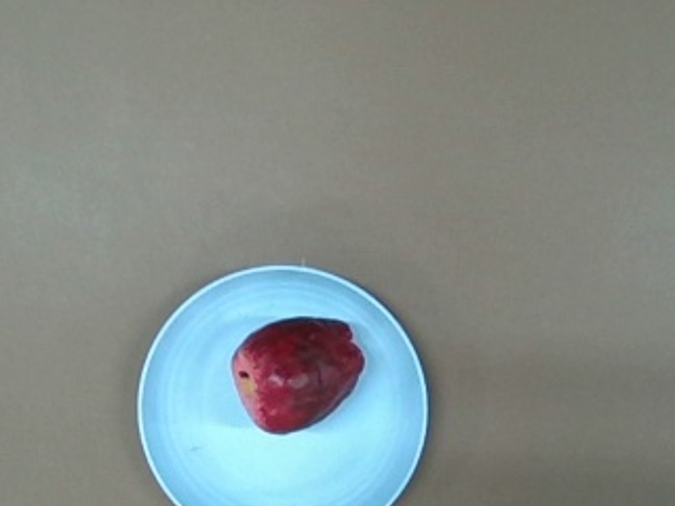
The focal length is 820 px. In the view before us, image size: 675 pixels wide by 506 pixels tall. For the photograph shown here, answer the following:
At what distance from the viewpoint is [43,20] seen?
1.907 feet

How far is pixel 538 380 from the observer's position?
57.7cm

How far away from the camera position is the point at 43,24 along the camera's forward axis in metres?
0.581

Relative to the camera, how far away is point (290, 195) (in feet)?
1.900

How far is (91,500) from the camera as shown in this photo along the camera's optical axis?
0.575 metres

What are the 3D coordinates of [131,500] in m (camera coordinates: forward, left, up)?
(0.575, 0.149, -0.180)

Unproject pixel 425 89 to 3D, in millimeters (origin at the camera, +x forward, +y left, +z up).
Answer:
(581, -60, 112)

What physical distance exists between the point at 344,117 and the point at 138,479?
0.297m

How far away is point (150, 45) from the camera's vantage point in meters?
0.581

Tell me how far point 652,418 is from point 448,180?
22.5 cm

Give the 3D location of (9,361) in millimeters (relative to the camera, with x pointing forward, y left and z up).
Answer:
(577, 235, -78)

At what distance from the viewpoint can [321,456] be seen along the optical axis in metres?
0.567

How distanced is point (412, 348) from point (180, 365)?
6.34 inches

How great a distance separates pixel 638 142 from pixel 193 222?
315mm

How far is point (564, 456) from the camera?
576mm

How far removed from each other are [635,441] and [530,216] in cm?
17.9

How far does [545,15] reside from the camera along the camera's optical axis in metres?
0.582

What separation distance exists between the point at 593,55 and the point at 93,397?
0.425 m
